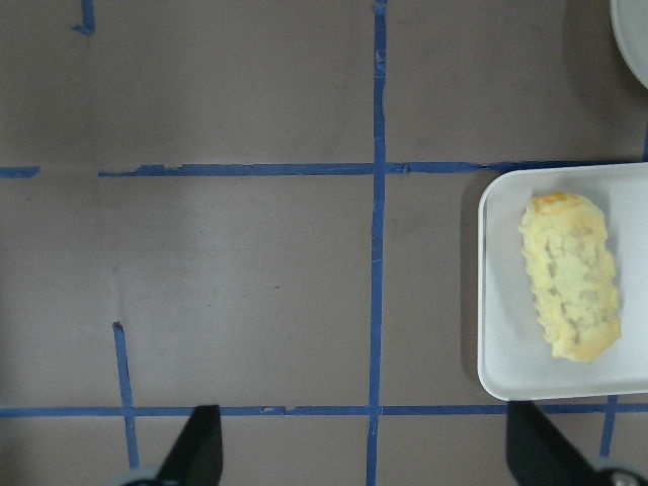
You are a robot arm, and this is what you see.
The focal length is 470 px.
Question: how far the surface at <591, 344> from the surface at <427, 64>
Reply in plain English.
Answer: approx 11.0 inches

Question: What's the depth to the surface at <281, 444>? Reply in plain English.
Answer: It's roughly 18.9 inches from the lens.

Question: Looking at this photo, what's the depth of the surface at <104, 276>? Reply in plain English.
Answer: Maybe 17.4 inches.

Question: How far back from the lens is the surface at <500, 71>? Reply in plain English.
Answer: Somewhere near 15.7 inches.

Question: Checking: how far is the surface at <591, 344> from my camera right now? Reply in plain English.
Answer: It's 16.0 inches away.

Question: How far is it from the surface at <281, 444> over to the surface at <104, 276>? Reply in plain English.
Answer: Around 9.5 inches, point to point.

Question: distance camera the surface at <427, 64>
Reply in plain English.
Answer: Estimated at 15.6 inches.

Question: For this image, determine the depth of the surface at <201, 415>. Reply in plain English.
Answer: About 5.5 inches.

